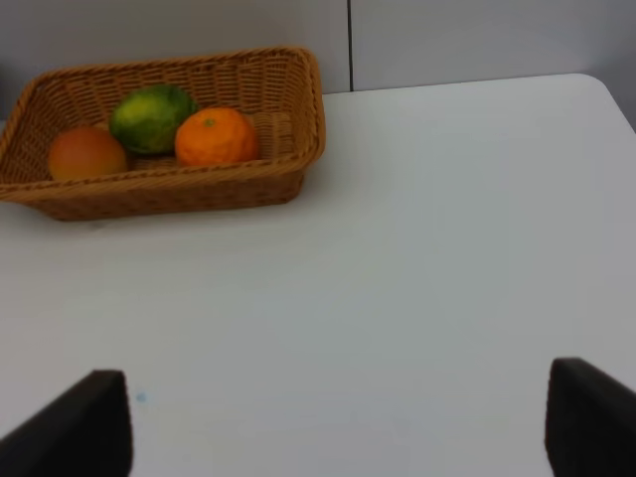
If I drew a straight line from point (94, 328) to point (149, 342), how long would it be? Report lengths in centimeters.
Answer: Close to 4.9 cm.
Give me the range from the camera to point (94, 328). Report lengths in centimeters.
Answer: It's roughly 47.7 cm from the lens.
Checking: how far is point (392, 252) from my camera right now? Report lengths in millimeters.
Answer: It's 502 mm away.
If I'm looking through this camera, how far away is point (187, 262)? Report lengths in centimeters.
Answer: It's roughly 51.6 cm from the lens.
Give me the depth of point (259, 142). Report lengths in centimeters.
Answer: Somewhere near 60.7 cm.
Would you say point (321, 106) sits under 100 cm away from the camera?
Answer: Yep
